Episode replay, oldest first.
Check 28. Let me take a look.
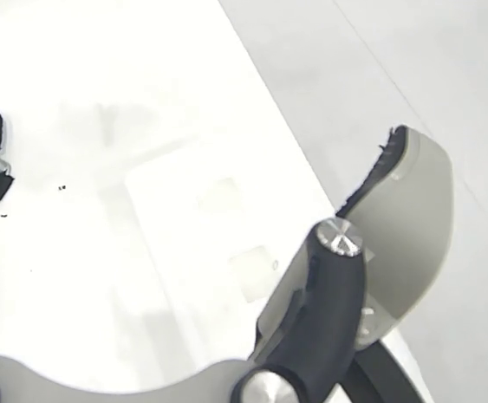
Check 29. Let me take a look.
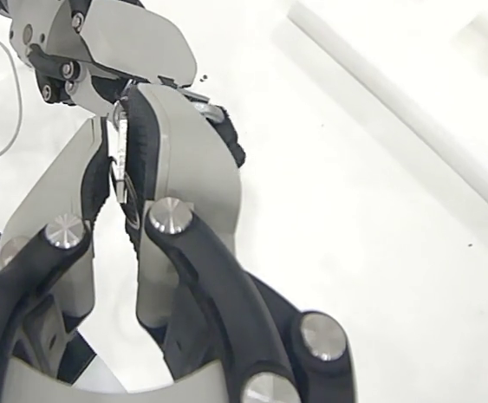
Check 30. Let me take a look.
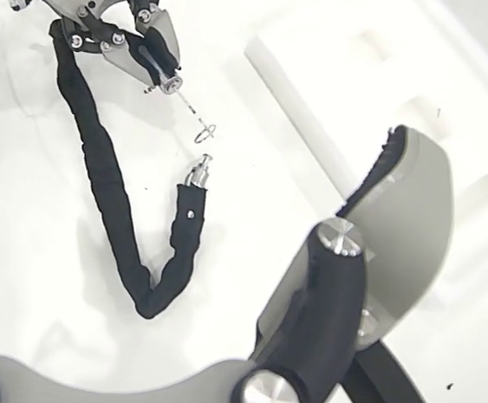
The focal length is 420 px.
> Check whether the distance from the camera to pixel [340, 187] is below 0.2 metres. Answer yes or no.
No.
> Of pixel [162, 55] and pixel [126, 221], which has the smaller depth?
Between pixel [162, 55] and pixel [126, 221], the one more in the foreground is pixel [162, 55].
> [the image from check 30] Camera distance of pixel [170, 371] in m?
Pixel [170, 371] sits 0.397 metres from the camera.
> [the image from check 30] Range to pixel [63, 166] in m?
Pixel [63, 166] sits 0.394 metres from the camera.
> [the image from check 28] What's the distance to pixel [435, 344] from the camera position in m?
The photo places pixel [435, 344] at a depth of 1.191 metres.
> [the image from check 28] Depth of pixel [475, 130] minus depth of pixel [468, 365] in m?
Subtracting the depth of pixel [468, 365] from that of pixel [475, 130] gives 0.204 metres.
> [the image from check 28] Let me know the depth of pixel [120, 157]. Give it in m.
The camera is separated from pixel [120, 157] by 0.522 metres.
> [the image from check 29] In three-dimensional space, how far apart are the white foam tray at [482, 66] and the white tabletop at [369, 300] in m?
Measured in 3D, the distance from the white foam tray at [482, 66] to the white tabletop at [369, 300] is 0.253 metres.
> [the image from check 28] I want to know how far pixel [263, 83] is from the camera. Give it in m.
The depth of pixel [263, 83] is 0.595 metres.
